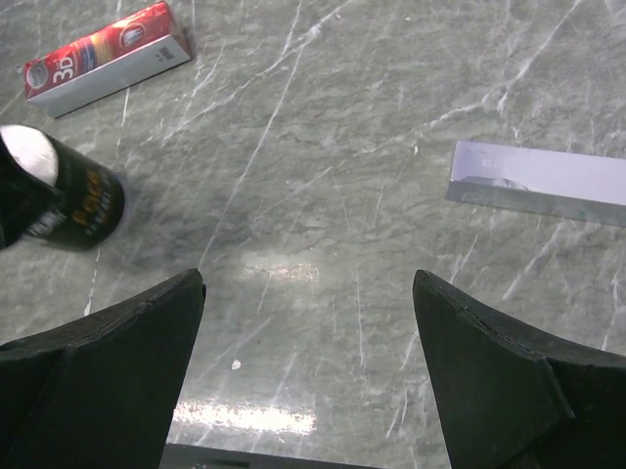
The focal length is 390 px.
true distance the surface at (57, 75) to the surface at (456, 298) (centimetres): 52.5
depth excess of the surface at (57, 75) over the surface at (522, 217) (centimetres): 11.3
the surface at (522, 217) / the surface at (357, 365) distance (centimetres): 19.3
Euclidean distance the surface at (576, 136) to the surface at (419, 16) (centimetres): 20.1
